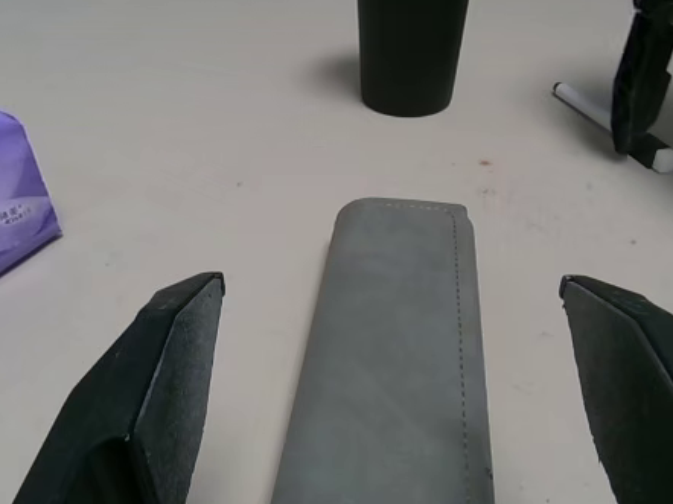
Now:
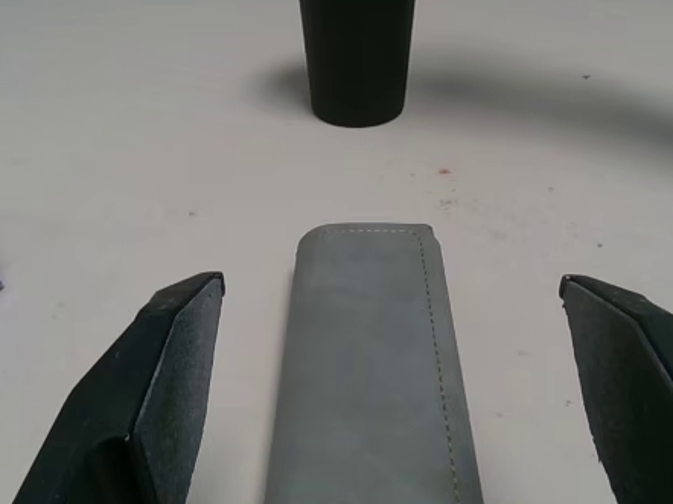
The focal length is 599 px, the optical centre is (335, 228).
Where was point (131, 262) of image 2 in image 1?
[180, 223]
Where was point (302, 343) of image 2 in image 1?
[333, 300]
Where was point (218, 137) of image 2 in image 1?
[269, 117]
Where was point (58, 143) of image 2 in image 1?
[120, 113]
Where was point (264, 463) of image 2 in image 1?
[289, 408]
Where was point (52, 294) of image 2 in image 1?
[106, 245]
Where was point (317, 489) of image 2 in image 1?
[336, 426]
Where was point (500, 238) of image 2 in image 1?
[533, 228]
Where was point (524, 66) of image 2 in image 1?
[575, 70]
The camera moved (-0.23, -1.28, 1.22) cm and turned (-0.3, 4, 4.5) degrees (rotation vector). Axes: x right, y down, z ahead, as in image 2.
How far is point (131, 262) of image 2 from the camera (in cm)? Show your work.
Same point in image 1: (180, 223)
Lens distortion: small
With the camera's turn undone = (180, 223) rotated by (0.3, -4, -4.5) degrees = (134, 234)
Shift in y = 234 − 262 = -28 px
Pixels from centre = 234 − 228 = 6 px
Depth = (focal length × move down − pixels from centre × move ahead) ÷ shift = (599 × (-1.28) − 6 × 1.22) ÷ (-28) = (-766.72 − 7.32) ÷ (-28) = -774.04 ÷ (-28) = 27.6 cm
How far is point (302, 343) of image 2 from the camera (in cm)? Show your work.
Same point in image 1: (333, 300)
Lens distortion: small
With the camera's turn undone = (333, 300) rotated by (0.3, -4, -4.5) degrees = (297, 299)
Shift in y = 299 − 343 = -44 px
Pixels from centre = 299 − 228 = 71 px
Depth = (focal length × move down − pixels from centre × move ahead) ÷ shift = (599 × (-1.28) − 71 × 1.22) ÷ (-44) = (-766.72 − 86.62) ÷ (-44) = -853.34 ÷ (-44) = 19.4 cm
